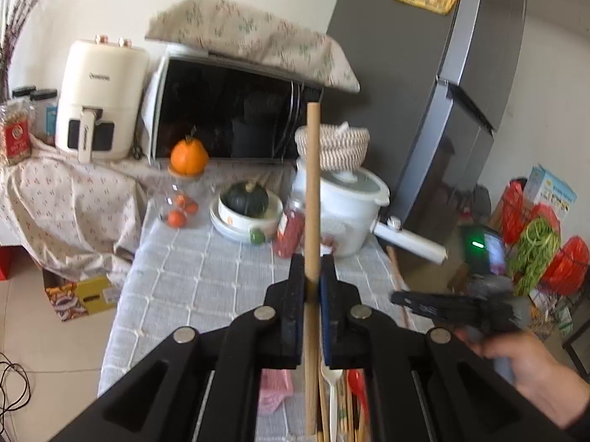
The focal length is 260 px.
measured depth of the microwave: 24 inches
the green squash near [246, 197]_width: 4 inches
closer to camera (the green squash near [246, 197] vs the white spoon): the white spoon
